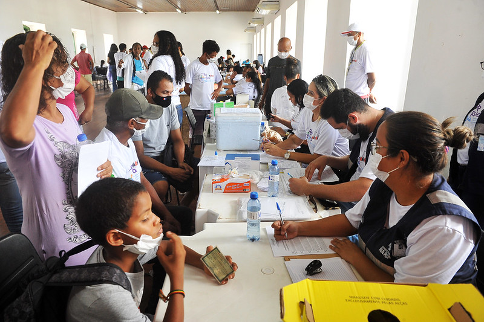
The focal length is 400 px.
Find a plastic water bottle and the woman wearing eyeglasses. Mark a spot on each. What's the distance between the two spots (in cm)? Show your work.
Plastic water bottle: at (253, 217), depth ≈ 162.4 cm
Woman wearing eyeglasses: at (405, 209), depth ≈ 138.7 cm
Gap in the image plane ≈ 51.5 cm
Depth gap = 162.4 - 138.7 = 23.7 cm
Straight-line distance = √(gap in the image plane² + depth gap²) = √(51.5² + 23.7²) = 56.7 cm
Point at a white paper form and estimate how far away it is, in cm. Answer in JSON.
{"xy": [327, 268], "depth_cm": 146.4}
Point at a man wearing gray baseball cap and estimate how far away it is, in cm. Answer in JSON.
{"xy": [124, 151], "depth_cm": 197.4}
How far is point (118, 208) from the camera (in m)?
1.280
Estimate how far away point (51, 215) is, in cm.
147.2
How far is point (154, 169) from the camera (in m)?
2.728
